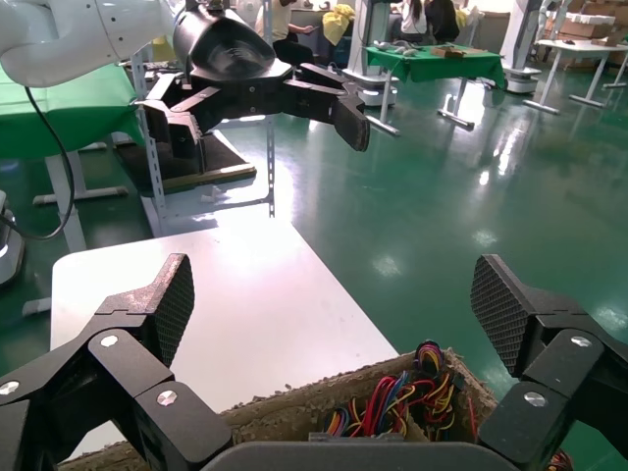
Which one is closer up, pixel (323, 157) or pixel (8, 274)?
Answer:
pixel (8, 274)
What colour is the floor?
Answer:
Green
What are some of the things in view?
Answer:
Black gripper jaws, a robot arm, a box of wires, several tables, and people in the background.
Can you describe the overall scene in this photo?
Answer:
This is a large indoor workspace with a shiny green floor, several tables and robot equipment. Black gripper jaws frame the bottom of the view, with a box of colourful wires between them and a white tabletop behind it. Another robot arm with a black gripper reaches in at the upper left, and people are in the background.
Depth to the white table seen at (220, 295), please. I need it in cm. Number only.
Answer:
87
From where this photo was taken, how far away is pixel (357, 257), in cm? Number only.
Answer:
220
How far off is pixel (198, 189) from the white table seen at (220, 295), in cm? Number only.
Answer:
114
